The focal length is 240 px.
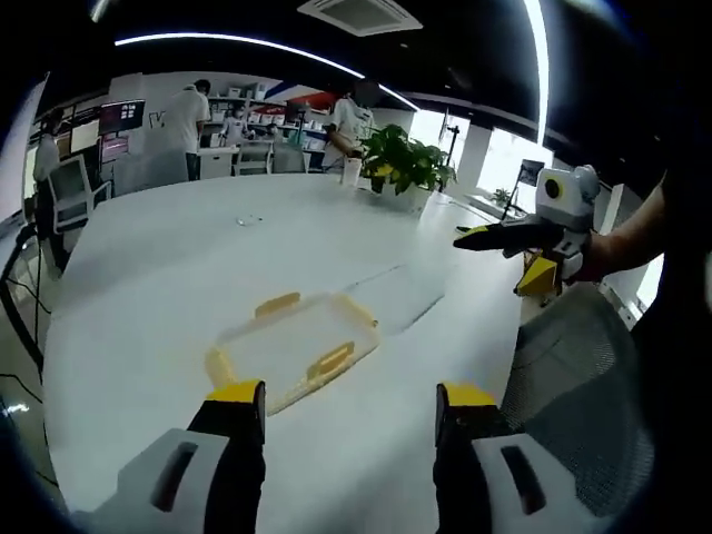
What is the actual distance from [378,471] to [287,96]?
637.5 cm

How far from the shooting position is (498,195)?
12.203ft

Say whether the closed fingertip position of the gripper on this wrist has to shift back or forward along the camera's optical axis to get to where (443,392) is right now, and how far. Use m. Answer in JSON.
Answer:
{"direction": "back", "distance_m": 0.028}

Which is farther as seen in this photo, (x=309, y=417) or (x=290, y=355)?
(x=290, y=355)

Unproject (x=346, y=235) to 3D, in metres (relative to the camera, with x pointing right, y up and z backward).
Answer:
(-0.015, 0.093, -0.549)

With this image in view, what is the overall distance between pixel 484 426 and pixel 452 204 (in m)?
1.626

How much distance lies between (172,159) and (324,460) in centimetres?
145.6

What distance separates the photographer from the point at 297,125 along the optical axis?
382.0cm

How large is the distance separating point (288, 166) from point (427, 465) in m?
2.959

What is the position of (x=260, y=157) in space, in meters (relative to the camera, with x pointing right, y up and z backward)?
(-1.196, 1.528, -2.627)

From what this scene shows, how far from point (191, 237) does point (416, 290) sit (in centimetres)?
45.4

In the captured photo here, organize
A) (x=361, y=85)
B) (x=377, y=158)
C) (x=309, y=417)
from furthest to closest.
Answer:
(x=361, y=85), (x=377, y=158), (x=309, y=417)

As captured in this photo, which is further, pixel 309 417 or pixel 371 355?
pixel 371 355

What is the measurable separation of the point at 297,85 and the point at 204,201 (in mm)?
5799

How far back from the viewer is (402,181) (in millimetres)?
796

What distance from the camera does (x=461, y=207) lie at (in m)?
1.491

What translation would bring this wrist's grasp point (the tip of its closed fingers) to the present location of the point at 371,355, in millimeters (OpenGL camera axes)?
(23, -42, -138)

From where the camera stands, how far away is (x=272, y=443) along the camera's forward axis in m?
0.151

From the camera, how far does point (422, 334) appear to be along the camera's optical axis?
12.26 inches

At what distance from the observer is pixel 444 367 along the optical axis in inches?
10.37

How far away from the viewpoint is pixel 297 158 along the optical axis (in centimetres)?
256.3

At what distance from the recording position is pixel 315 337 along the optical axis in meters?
0.267

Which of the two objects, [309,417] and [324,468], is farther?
[309,417]

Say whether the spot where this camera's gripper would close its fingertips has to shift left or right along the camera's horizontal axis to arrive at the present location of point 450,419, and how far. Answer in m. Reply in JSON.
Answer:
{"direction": "right", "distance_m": 0.042}

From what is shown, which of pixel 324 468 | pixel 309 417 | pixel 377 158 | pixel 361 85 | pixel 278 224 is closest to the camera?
pixel 324 468

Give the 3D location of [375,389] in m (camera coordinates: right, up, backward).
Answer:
(0.023, -0.118, -0.223)

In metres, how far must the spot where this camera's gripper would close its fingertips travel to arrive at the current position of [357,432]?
0.106
